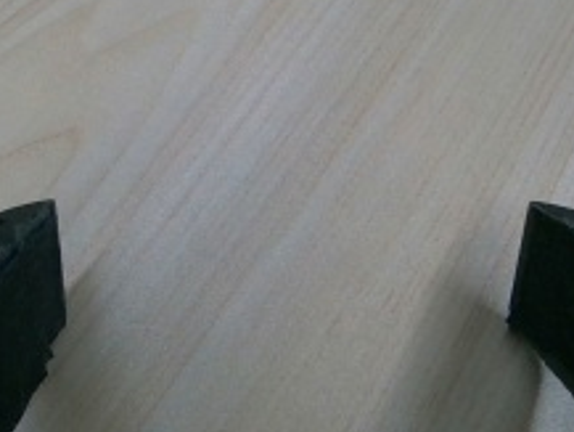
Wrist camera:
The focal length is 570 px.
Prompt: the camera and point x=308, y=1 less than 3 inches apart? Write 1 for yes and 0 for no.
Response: 0

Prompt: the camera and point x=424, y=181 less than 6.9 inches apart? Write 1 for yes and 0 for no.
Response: 1

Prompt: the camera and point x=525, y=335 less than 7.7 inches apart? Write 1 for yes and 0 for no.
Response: 1

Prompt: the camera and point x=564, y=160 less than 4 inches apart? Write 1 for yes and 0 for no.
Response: 0

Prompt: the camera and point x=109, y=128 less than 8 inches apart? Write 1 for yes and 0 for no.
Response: 1

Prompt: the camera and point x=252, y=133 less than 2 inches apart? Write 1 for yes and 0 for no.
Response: 0

